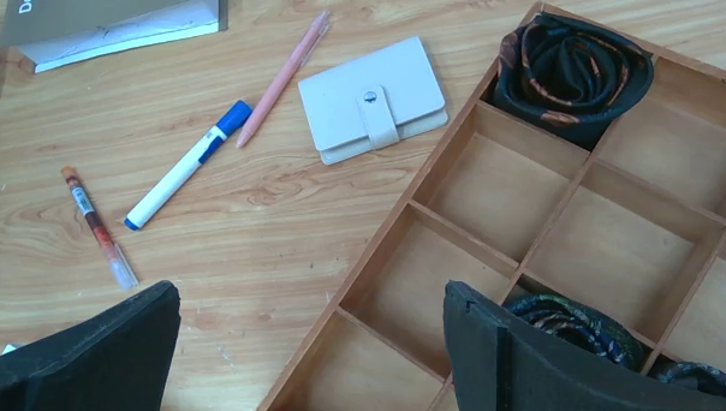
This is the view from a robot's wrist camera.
more remote of the surface at [337, 321] and the surface at [196, 178]:
the surface at [196, 178]
the surface at [24, 222] distance from viewpoint:
458 mm
the surface at [87, 196] vs the surface at [492, 197] closest:
the surface at [492, 197]
measured depth of the surface at [149, 125]:
466 mm
the surface at [47, 301] observed depth:
427 mm
the surface at [196, 178]–the surface at [47, 301] distance:
168 mm
